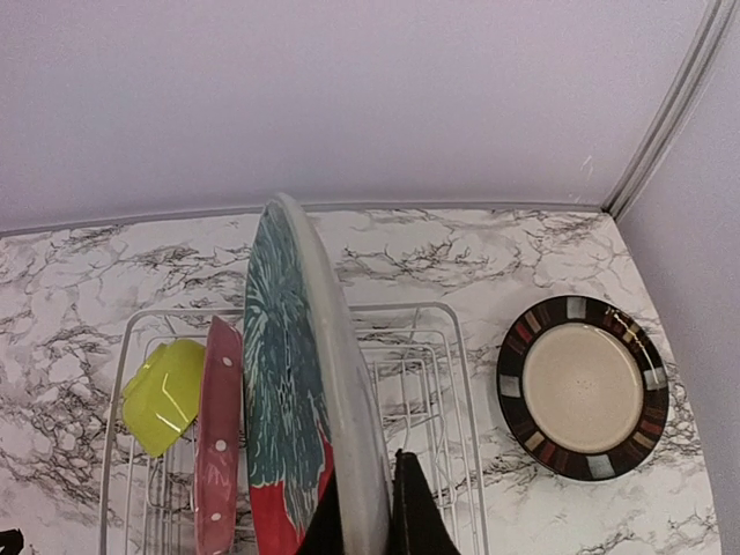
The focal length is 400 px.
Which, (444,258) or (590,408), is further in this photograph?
(444,258)

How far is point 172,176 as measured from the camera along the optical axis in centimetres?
52.3

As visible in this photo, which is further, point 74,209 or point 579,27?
point 74,209

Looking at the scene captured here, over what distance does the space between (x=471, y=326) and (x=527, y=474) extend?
19.0cm

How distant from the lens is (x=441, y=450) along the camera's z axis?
0.384m

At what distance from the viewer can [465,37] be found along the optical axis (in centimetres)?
39.1

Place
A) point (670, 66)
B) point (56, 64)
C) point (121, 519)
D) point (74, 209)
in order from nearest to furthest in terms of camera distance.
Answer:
point (121, 519), point (56, 64), point (670, 66), point (74, 209)

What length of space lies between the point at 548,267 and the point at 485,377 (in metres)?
0.204

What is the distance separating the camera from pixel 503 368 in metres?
0.398

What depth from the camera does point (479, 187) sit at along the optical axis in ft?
1.923

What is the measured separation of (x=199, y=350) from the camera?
0.290 m

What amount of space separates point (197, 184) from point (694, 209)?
2.436 feet

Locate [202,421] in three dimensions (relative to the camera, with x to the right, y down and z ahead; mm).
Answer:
(-88, 82, 201)

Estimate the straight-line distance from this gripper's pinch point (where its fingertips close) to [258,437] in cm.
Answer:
12.9

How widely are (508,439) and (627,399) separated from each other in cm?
15.1

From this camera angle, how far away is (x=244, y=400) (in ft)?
0.733

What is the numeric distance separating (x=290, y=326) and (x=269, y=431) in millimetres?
65

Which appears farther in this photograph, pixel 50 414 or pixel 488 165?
pixel 488 165

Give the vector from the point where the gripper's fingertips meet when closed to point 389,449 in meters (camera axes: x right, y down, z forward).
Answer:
(0.029, 0.128, 0.289)

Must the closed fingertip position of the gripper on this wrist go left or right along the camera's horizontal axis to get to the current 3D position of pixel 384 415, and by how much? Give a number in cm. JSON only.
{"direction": "right", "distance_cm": 2.5}

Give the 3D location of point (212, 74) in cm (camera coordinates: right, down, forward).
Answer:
(-17.4, -23.5, 40.7)

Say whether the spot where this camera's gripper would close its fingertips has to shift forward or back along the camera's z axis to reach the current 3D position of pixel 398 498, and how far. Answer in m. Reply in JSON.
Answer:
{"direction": "back", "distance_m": 0.023}

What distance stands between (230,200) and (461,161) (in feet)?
1.130

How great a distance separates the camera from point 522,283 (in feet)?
1.676

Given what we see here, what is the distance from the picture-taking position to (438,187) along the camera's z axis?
1.911ft

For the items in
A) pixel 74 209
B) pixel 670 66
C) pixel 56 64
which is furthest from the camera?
pixel 74 209

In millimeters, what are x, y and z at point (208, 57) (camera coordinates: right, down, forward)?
(-173, -248, 388)
